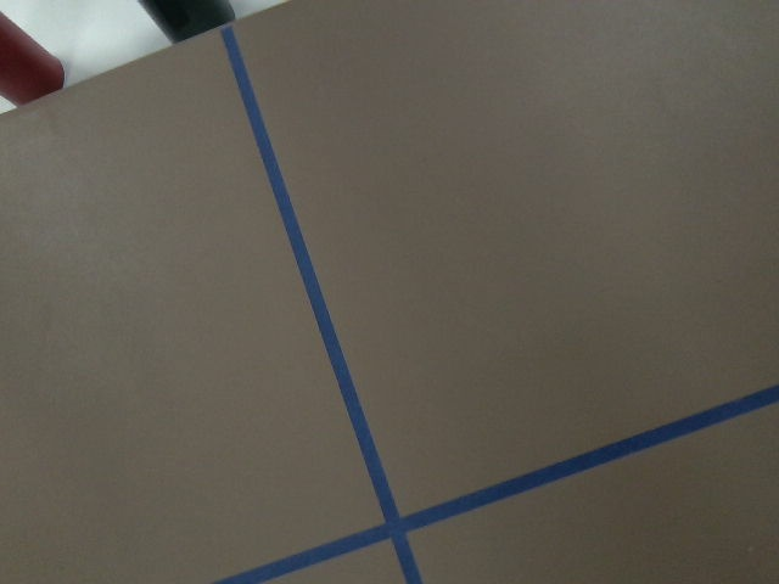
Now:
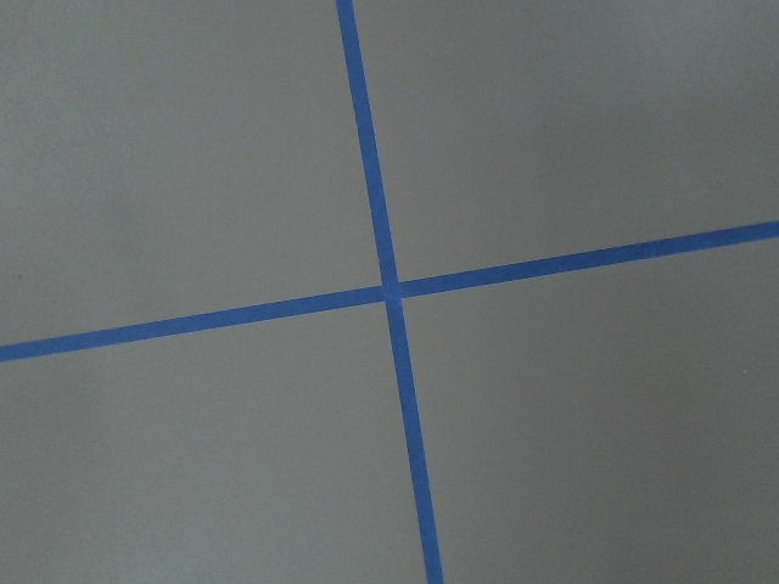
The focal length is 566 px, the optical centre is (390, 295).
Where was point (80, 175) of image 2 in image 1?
[102, 465]
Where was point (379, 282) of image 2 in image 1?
[382, 521]
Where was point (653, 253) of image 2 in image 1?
[633, 448]
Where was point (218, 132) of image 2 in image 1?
[217, 404]
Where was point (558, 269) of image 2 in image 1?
[547, 479]
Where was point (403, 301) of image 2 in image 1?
[408, 535]
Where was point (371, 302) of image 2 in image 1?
[378, 541]
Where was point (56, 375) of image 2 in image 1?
out of view
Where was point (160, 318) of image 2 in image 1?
out of view
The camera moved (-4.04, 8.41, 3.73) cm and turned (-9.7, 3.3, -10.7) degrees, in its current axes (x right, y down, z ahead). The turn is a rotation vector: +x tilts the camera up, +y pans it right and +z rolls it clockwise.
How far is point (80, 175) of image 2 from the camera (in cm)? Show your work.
Same point in image 1: (102, 465)
Lens distortion: small
Corrected for the turn = (102, 465) rotated by (9.7, -3.3, 10.7) degrees = (50, 310)
Shift in y = 310 − 175 = 135 px
Pixels from centre = 310 − 295 = 15 px
Depth = (focal length × move down − pixels from centre × move ahead) ÷ shift = (566 × 8.41 − 15 × 3.73) ÷ 135 = (4760.06 − 55.95) ÷ 135 = 4704.11 ÷ 135 = 34.8 cm
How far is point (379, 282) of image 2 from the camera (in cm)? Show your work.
Same point in image 1: (382, 521)
Lens distortion: small
Corrected for the turn = (382, 521) rotated by (9.7, -3.3, 10.7) degrees = (319, 409)
Shift in y = 409 − 282 = 127 px
Pixels from centre = 409 − 295 = 114 px
Depth = (focal length × move down − pixels from centre × move ahead) ÷ shift = (566 × 8.41 − 114 × 3.73) ÷ 127 = (4760.06 − 425.22) ÷ 127 = 4334.84 ÷ 127 = 34.1 cm
